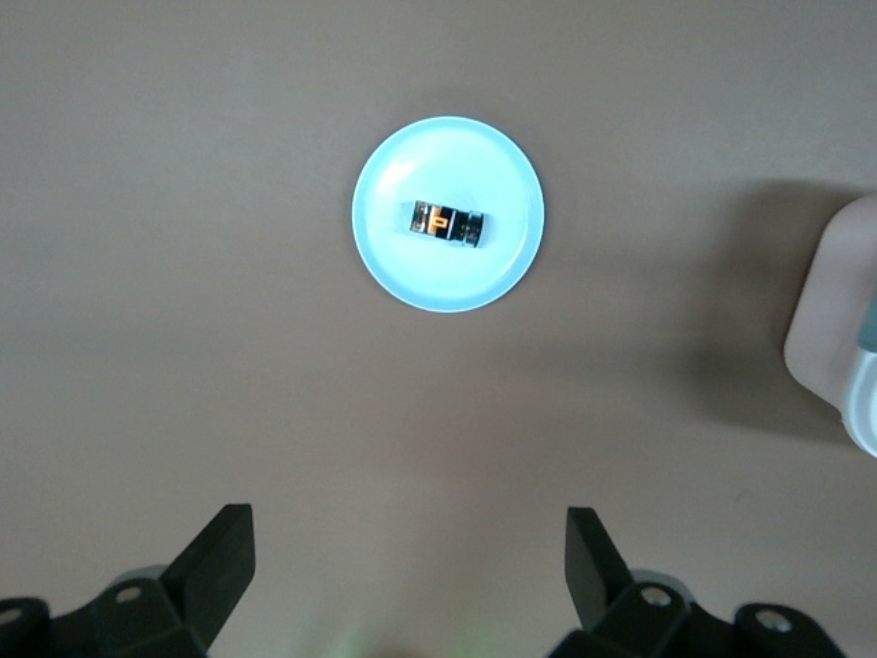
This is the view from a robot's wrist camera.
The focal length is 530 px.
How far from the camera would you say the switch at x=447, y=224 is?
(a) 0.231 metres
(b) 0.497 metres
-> (b) 0.497 metres
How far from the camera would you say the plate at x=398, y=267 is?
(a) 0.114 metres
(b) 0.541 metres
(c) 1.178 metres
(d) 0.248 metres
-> (b) 0.541 metres
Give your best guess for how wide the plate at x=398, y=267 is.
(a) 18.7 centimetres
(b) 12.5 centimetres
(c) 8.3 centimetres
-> (a) 18.7 centimetres
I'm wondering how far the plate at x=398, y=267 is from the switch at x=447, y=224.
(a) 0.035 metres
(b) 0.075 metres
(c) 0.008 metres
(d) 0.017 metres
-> (b) 0.075 metres
